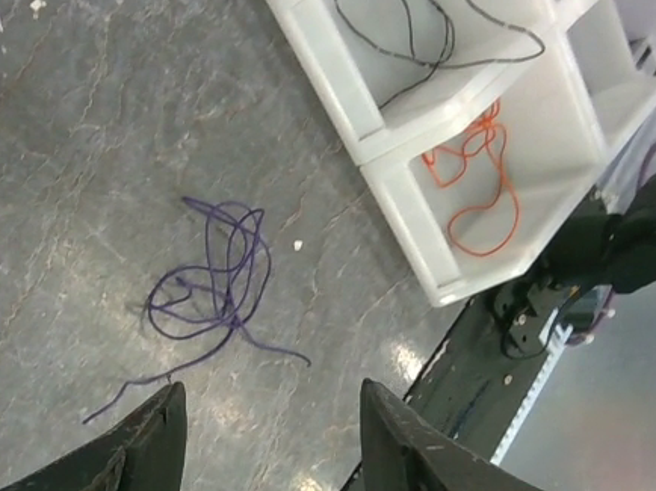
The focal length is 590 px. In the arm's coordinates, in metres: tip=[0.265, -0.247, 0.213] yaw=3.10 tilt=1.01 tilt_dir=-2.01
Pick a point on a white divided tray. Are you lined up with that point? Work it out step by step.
White divided tray: at (578, 98)
Where the gripper would land if lowered straight down: (77, 364)
Error right in the picture ~ 0.347 m
Error up in the picture ~ 0.193 m
Picture right, in the arm's axes = (cos(yaw), sin(yaw)) = (cos(3.10), sin(3.10)) = (-0.999, 0.042)
Picture up, in the arm's axes = (-sin(yaw), cos(yaw)) = (-0.042, -0.999)
Move = error right * picture right + error up * picture up = 0.347 * (-0.999, 0.042) + 0.193 * (-0.042, -0.999) = (-0.355, -0.178) m
Target = tip + move = (0.265, -0.247) + (-0.355, -0.178) = (-0.090, -0.425) m
Length of the move = sqrt((-0.355)**2 + (-0.178)**2) = 0.397 m
Lined up (within 0.02 m)? 0.397 >= 0.02, so no
